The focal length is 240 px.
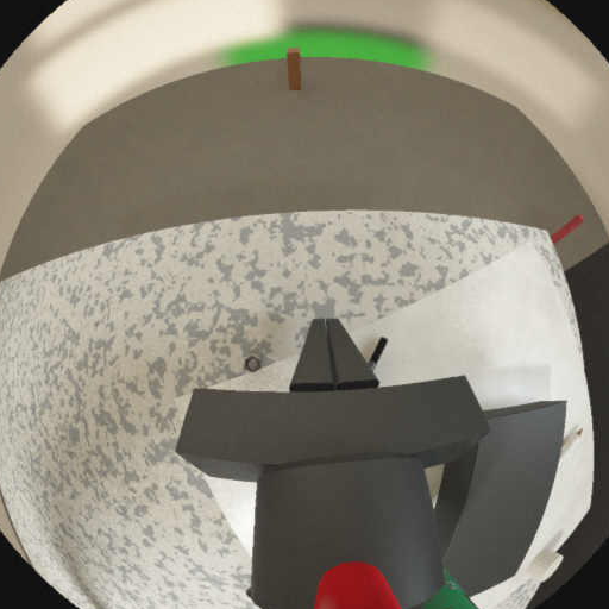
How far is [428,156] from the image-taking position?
4.592ft

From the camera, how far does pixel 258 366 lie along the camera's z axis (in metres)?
0.145

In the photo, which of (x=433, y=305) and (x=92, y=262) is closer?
(x=433, y=305)

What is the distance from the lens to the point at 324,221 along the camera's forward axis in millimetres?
183

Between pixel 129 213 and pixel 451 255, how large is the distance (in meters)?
1.890

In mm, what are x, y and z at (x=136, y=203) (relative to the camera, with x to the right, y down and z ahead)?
(-1229, -723, 1327)

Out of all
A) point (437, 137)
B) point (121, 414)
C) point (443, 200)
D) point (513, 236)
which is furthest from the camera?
point (437, 137)

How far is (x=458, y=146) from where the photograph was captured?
1473 millimetres

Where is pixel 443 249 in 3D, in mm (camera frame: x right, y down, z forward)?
(117, -46, 174)

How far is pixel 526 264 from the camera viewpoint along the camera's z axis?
0.169 m

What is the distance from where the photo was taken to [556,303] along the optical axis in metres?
0.155

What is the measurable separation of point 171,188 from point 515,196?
2718 mm

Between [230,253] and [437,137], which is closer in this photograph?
[230,253]

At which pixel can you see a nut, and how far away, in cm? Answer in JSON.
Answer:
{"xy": [246, 364], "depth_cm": 14.6}

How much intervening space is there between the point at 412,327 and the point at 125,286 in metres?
0.238

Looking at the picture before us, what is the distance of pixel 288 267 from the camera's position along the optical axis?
6.75 inches

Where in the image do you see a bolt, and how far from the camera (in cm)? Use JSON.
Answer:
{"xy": [377, 352], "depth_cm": 14.4}

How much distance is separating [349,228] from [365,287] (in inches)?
2.00

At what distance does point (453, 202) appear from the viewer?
49.34 inches
